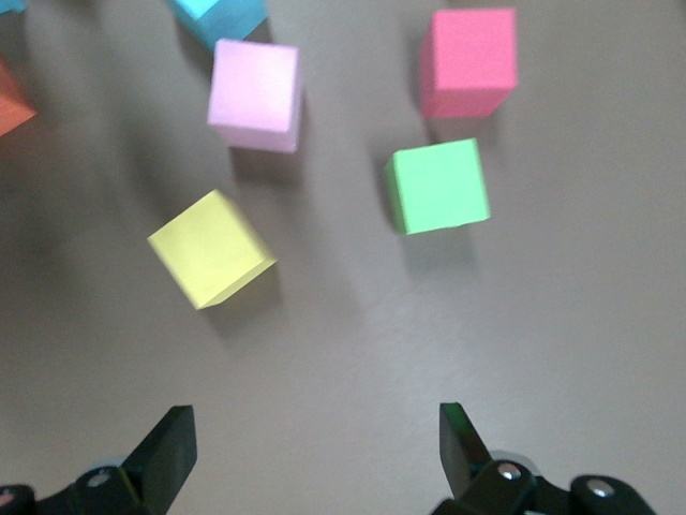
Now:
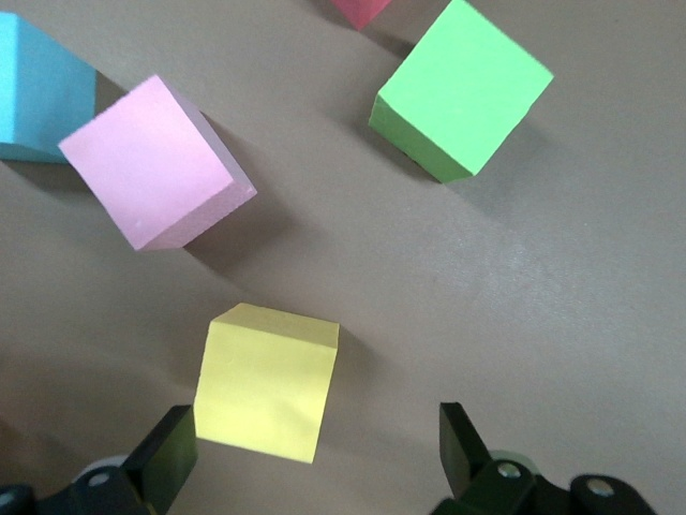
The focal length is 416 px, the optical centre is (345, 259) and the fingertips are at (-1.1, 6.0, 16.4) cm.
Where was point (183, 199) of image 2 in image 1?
[255, 118]
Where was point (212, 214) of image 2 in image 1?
[260, 141]
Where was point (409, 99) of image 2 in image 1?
[407, 168]
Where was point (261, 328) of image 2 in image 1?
[233, 218]
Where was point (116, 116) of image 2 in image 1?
[257, 52]
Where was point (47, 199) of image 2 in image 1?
[179, 58]
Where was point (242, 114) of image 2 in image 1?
[324, 105]
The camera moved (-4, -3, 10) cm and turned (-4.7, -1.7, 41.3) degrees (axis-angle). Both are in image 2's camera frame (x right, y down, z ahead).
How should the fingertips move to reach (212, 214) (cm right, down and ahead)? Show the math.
Match in image 1: (260, 141)
Lens distortion: small
Without the rotation = (260, 141) rotated by (4.7, 1.7, -41.3) degrees = (201, 190)
Shift in y = 190 - 214 = -24 px
Pixels from centre = 190 - 259 = -69 px
Depth = (focal length · move down - pixels from centre · move ahead) / shift = (416 · (-3) - (-69) · 10) / (-24) = (-1248 - (-690)) / (-24) = -558 / (-24) = 23.2 cm
Right of the camera = (x - centre x) · depth / focal length = (212 - 345) · 23.2 / 416 = -7.4 cm
Down from the camera = (y - centre y) · depth / focal length = (214 - 259) · 23.2 / 416 = -2.5 cm
From the fingertips = (right, down, depth) - fingertips = (-7.4, -2.5, 23.2) - (-1.1, 6.0, 16.4) = (-6.3, -8.5, 6.8) cm
Would the fingertips close on that exact spot? no
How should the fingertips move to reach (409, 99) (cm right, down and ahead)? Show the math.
Match in image 1: (407, 168)
Lens distortion: small
Without the rotation = (407, 168) rotated by (4.7, 1.7, -41.3) degrees = (331, 111)
Shift in x = 331 - 409 = -78 px
Pixels from centre = 331 - 345 = -14 px
Depth = (focal length · move right - pixels from centre · move ahead) / shift = (416 · (-4) - (-14) · 10) / (-78) = (-1664 - (-140)) / (-78) = -1524 / (-78) = 19.5 cm
Right of the camera = (x - centre x) · depth / focal length = (409 - 345) · 19.5 / 416 = 3.0 cm
Down from the camera = (y - centre y) · depth / focal length = (99 - 259) · 19.5 / 416 = -7.5 cm
From the fingertips = (right, down, depth) - fingertips = (3.0, -7.5, 19.5) - (-1.1, 6.0, 16.4) = (4.1, -13.5, 3.1) cm
Would the fingertips close on that exact spot? no
